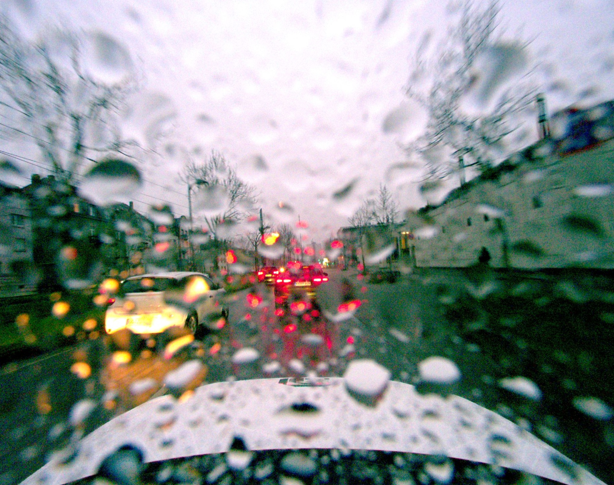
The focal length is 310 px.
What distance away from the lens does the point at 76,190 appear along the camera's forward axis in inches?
352

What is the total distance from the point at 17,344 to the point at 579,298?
1208 centimetres

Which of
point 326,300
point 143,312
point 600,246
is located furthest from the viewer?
point 600,246

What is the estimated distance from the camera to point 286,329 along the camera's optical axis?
29.9ft

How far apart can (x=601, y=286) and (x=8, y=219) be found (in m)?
55.1

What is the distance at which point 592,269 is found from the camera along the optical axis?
1296cm

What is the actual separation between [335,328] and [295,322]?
1.19m

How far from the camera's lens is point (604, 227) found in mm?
12437

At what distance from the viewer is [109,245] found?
55548 millimetres

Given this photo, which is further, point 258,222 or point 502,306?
point 258,222

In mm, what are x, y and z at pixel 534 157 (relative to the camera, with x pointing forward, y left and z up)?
(3953, -2783, 1019)

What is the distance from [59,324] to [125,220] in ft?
205

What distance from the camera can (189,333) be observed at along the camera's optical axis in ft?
19.6

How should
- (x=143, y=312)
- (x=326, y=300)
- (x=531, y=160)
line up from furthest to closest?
(x=326, y=300)
(x=143, y=312)
(x=531, y=160)

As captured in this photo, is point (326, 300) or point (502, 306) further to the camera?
point (326, 300)

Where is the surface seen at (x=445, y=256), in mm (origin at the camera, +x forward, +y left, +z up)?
(28023, -12334, -1285)

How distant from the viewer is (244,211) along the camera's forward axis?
873 inches

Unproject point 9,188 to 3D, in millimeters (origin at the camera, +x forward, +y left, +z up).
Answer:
(39805, 38657, 6855)

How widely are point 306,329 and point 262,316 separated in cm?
136

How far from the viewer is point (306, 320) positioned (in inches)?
363

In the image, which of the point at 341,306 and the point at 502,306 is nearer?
the point at 502,306

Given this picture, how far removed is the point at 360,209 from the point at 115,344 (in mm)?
29465

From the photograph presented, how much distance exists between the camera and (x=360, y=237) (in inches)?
1320
